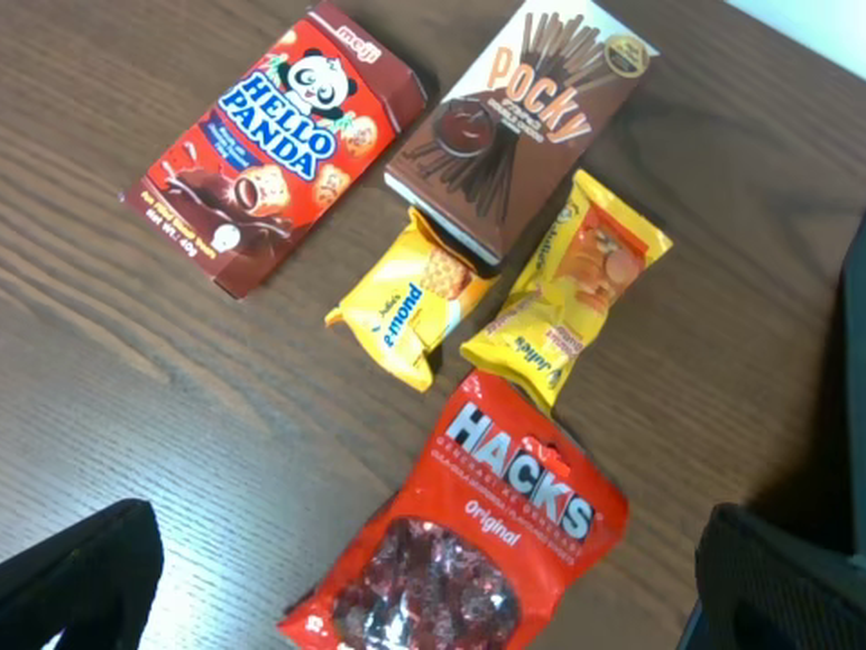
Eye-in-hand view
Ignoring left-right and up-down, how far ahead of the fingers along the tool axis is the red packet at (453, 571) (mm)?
129 mm
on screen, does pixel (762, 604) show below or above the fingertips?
below
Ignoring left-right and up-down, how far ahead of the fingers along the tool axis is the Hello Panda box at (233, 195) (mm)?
200 mm
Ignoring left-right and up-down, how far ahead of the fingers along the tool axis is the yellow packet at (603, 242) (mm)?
218 mm
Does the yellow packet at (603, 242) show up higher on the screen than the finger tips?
yes
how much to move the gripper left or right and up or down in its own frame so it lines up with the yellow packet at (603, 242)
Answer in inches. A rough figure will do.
4 in to the right, then 1 in down
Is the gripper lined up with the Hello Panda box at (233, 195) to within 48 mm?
no
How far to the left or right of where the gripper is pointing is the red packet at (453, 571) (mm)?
14 mm to the right
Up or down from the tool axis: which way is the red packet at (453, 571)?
down
